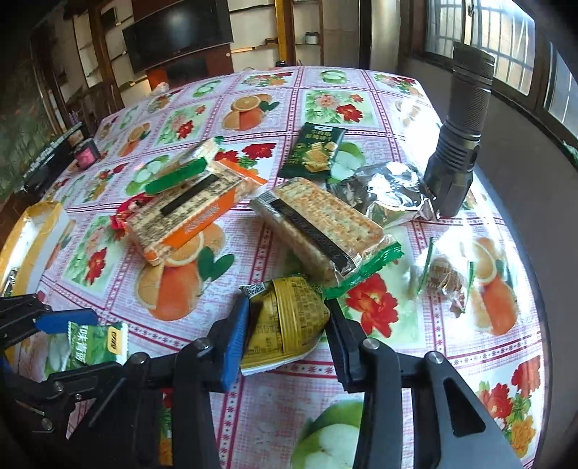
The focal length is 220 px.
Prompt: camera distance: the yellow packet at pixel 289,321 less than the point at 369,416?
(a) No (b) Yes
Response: a

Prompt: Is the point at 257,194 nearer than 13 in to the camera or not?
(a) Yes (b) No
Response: a

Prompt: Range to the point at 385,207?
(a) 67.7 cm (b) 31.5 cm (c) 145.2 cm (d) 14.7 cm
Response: d

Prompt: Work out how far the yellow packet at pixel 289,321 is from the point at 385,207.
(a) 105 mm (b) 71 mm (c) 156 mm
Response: a

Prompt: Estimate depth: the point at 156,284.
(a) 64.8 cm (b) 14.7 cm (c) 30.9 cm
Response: b

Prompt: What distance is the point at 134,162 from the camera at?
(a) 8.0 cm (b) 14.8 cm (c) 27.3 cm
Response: c

